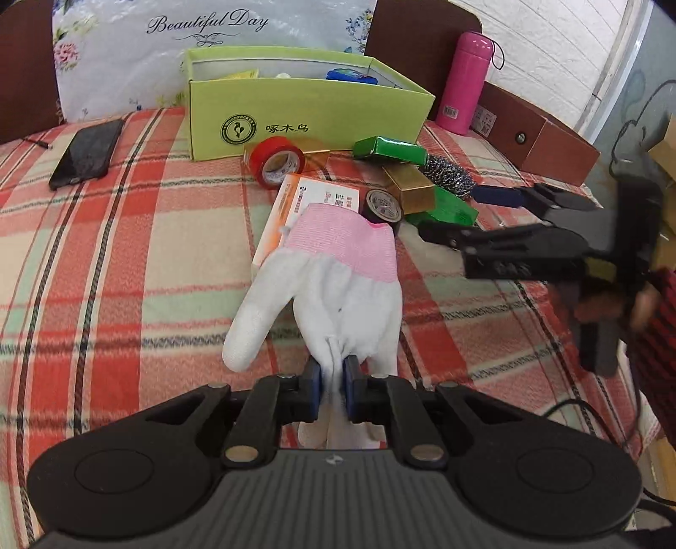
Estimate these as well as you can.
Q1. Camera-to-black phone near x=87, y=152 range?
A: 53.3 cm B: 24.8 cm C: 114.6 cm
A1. B

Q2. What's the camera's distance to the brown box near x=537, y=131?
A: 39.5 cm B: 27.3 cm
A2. A

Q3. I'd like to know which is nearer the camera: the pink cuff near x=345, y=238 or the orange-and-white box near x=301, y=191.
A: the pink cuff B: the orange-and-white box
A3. A

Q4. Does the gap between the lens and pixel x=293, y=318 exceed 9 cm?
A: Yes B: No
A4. A

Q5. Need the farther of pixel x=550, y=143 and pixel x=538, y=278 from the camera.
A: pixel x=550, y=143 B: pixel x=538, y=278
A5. A

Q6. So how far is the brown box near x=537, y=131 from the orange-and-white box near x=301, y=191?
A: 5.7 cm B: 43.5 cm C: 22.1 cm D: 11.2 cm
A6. B

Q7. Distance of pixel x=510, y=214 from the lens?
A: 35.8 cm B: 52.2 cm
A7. A

